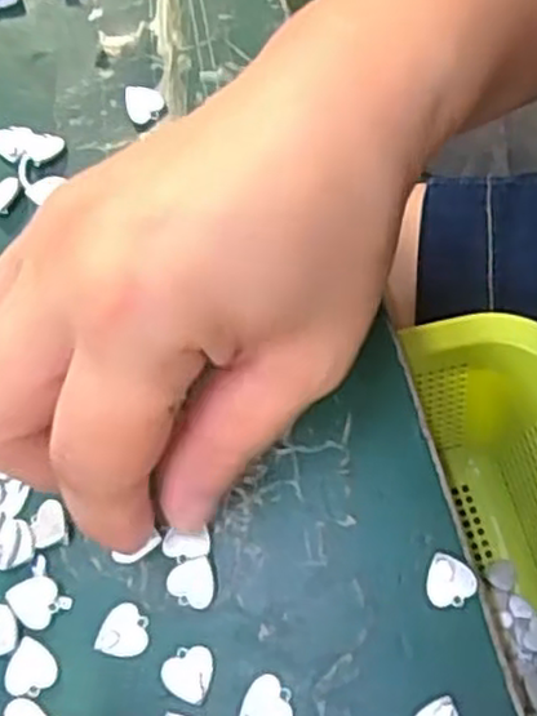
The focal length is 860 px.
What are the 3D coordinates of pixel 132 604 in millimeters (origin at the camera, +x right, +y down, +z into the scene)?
(-33, 60, 224)

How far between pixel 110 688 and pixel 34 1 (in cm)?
22.1

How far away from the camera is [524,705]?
1.023 ft

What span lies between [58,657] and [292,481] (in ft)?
0.230

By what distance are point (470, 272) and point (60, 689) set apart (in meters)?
0.222

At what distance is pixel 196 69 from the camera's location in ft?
0.920

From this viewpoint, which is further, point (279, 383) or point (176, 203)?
point (279, 383)

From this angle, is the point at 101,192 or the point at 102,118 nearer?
the point at 101,192

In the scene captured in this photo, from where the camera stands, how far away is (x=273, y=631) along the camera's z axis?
21.9cm

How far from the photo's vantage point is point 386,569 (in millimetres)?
222

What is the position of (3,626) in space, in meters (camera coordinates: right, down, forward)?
(-0.064, 0.064, 0.224)

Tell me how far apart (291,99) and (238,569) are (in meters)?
0.118

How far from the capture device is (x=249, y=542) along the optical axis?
0.227 meters

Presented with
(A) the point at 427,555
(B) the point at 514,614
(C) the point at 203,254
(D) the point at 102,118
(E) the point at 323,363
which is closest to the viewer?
(C) the point at 203,254

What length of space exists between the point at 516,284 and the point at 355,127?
0.630ft

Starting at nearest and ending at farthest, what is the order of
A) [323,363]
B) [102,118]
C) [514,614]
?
1. [323,363]
2. [102,118]
3. [514,614]

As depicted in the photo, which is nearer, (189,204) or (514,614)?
(189,204)

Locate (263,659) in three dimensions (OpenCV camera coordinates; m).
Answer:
(0.000, 0.072, 0.217)

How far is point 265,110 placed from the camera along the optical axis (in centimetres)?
18.3

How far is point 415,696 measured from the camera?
0.693 feet

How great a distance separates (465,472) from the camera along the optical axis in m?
0.352

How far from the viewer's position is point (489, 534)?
13.56 inches

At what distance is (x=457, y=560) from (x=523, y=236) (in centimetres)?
18.8
